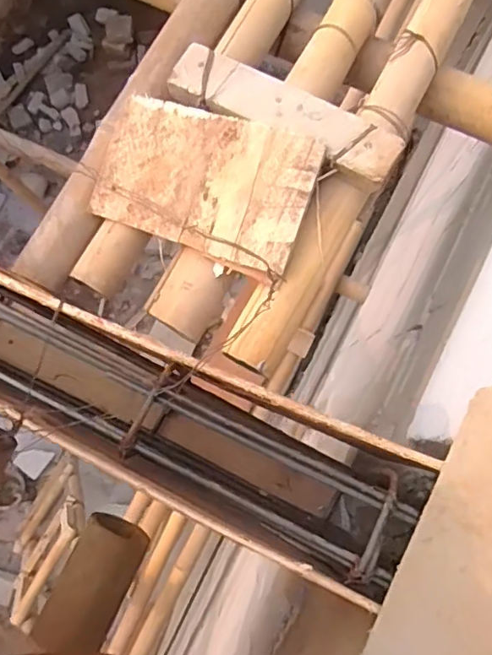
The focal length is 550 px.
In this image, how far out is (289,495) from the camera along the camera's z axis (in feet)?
2.114

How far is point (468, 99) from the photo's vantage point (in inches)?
26.01

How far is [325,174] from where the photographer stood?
0.566 meters

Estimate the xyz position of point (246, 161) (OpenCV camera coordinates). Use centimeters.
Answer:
(0.0, -17.3, 57.2)

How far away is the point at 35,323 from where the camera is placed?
0.478 meters

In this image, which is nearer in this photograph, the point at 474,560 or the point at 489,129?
the point at 474,560

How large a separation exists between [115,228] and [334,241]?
237mm

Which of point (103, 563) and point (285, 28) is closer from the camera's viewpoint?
point (103, 563)

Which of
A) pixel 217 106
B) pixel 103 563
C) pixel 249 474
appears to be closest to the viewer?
pixel 103 563

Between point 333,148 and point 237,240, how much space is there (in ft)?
0.448

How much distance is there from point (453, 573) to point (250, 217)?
14.60 inches

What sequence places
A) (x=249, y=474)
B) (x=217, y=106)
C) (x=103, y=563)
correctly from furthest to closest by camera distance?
(x=249, y=474), (x=217, y=106), (x=103, y=563)

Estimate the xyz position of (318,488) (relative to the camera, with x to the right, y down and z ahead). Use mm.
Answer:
(83, 185, 641)

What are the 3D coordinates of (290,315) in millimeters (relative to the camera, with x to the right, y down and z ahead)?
(46, -13, 572)

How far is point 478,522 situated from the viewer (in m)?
0.336

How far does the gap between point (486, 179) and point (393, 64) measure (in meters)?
0.410

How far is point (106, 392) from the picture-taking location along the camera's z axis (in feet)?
2.269

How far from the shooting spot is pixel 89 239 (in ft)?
2.026

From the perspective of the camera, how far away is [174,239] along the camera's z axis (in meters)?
0.589

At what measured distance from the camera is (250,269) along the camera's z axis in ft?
1.871

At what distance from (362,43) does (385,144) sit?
194mm

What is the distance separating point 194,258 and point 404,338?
0.511 m

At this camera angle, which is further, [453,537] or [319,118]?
[319,118]
